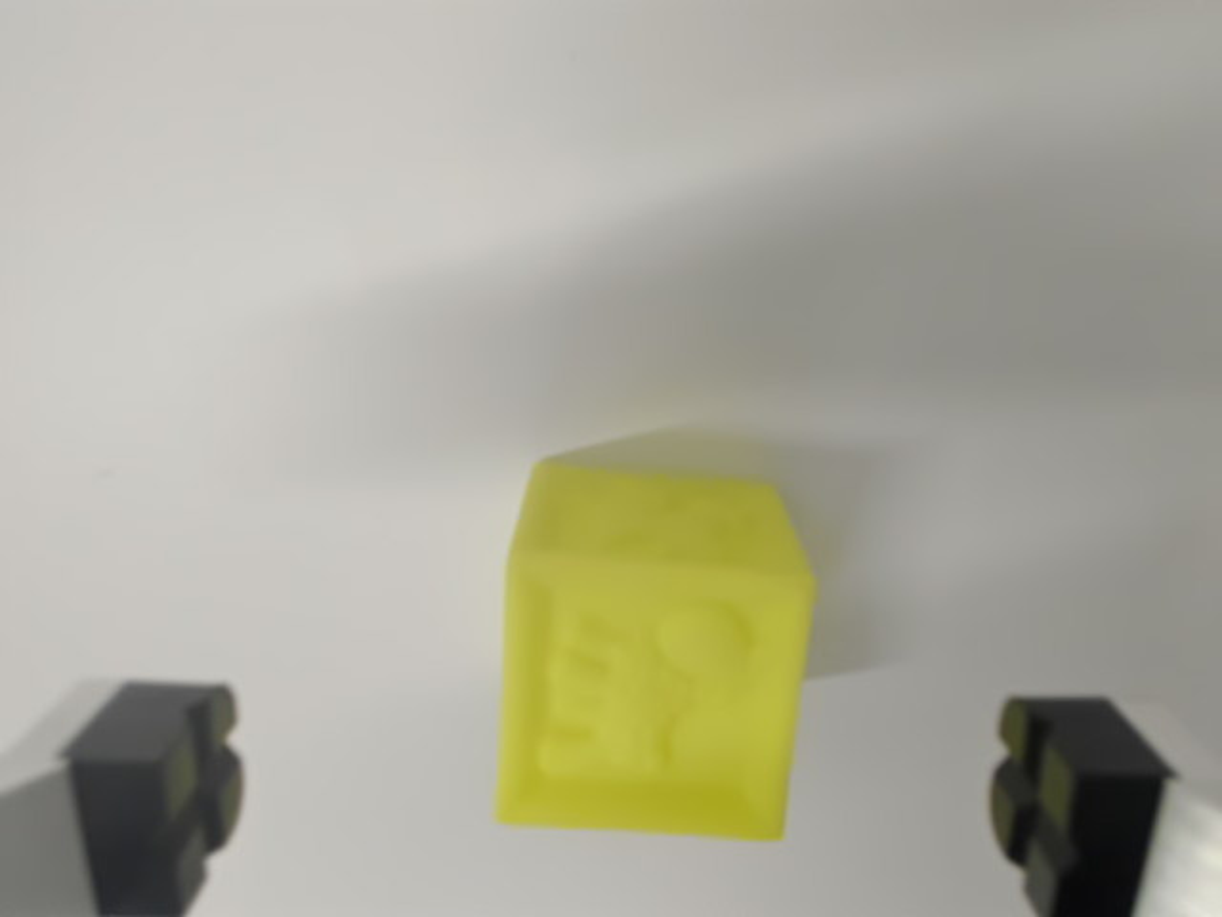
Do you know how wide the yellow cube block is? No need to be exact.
roughly 5 cm

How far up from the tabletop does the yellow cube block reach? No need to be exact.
roughly 5 cm

